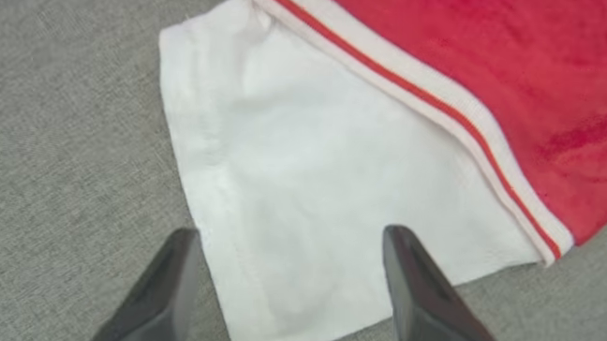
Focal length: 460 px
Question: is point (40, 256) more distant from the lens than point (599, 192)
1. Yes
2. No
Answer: 2

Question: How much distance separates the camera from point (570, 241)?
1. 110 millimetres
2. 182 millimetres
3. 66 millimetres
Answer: 2

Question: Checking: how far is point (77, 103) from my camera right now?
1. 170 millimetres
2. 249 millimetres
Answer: 1

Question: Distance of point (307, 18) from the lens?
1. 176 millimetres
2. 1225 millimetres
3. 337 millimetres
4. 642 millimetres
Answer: 1

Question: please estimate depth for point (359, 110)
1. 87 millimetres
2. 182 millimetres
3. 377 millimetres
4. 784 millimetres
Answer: 2

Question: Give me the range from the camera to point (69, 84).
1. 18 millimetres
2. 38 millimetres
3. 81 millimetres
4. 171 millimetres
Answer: 4

